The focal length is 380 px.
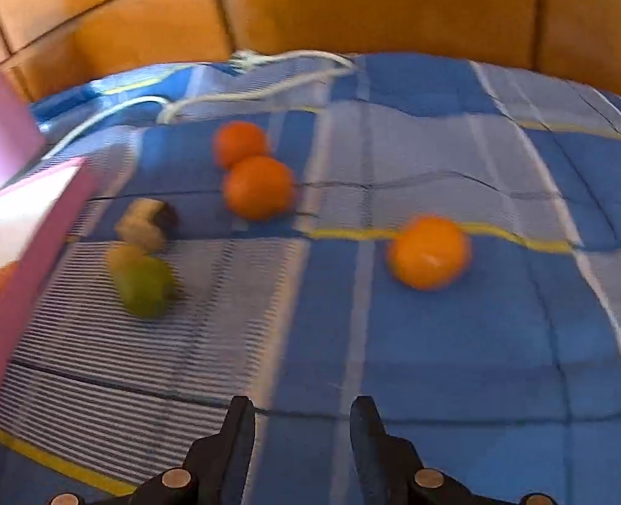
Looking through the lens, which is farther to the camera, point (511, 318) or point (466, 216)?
point (466, 216)

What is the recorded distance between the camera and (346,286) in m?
0.188

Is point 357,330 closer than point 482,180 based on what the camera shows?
Yes

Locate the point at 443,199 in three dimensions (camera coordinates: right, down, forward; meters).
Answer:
(0.083, -0.035, 0.225)

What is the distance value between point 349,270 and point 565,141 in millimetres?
240

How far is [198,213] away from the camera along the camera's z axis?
0.250 meters

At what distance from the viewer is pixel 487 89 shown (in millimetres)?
334

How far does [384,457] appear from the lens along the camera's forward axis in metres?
0.079

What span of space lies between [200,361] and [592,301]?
0.203 m

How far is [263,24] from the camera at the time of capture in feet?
1.360

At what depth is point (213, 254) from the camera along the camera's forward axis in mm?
218

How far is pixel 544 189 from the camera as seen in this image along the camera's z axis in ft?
0.733

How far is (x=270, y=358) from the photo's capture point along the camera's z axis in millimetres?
162

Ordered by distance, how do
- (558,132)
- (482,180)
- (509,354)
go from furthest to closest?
(558,132), (482,180), (509,354)

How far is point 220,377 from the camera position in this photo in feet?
0.516

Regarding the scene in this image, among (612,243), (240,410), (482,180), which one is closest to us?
(240,410)

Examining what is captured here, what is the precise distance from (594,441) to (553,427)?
0.87 inches

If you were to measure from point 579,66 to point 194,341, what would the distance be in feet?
1.814

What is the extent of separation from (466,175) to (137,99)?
1.339 ft

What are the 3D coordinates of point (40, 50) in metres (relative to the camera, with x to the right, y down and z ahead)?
(-0.418, -0.344, 0.421)

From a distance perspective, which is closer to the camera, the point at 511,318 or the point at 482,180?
the point at 511,318

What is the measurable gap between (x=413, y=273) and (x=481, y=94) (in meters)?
0.263

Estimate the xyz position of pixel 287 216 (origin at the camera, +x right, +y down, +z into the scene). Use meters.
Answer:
(-0.014, -0.022, 0.234)
